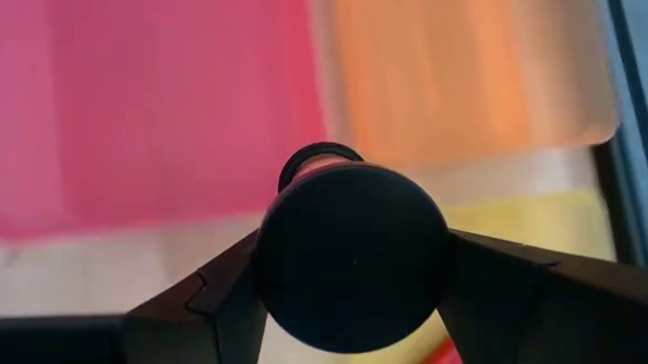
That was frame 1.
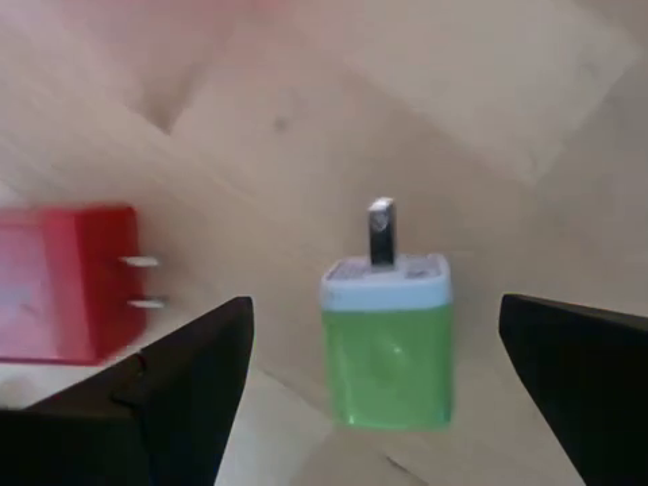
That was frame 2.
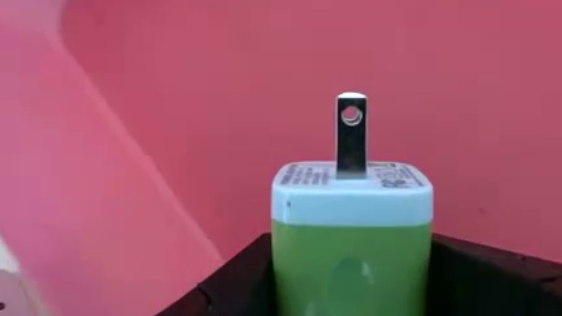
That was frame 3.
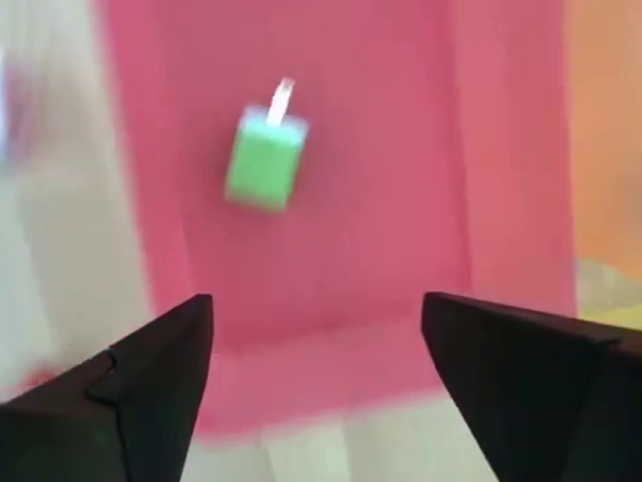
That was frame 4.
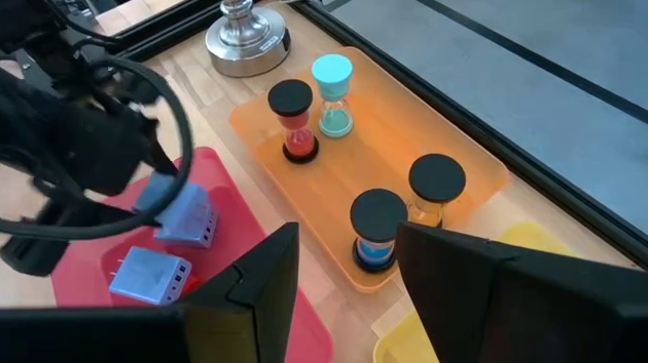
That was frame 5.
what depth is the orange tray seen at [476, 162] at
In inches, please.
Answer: 16 inches
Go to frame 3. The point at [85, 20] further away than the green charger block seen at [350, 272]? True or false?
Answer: True
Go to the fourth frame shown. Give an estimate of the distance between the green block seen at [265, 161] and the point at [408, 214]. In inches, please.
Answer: 4 inches
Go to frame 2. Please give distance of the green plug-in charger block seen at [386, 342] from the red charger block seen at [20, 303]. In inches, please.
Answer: 4 inches
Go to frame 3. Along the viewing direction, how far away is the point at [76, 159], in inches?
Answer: 6 inches
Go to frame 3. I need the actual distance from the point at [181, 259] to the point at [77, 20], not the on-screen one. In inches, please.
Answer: 4 inches
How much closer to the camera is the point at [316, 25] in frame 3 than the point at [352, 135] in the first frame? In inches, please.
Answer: 5 inches
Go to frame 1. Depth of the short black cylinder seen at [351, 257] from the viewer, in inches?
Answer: 3 inches
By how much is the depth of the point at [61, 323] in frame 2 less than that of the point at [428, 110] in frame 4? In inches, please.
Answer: 5 inches
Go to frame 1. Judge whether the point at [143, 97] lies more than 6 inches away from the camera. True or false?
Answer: True
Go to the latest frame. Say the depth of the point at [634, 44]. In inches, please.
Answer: 63 inches
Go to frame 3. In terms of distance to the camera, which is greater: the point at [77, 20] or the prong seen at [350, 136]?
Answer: The point at [77, 20]
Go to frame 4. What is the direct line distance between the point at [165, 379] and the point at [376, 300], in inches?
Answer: 8 inches
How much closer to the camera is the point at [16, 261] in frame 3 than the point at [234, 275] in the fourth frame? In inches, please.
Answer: 3 inches
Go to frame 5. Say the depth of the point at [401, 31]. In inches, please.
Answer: 71 inches
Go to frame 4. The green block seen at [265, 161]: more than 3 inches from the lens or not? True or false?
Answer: True
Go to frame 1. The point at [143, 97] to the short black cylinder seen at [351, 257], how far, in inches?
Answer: 9 inches
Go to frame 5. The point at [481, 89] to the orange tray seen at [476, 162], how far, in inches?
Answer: 52 inches
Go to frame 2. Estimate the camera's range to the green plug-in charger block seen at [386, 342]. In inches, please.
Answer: 4 inches
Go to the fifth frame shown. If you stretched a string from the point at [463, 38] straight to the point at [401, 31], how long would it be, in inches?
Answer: 13 inches
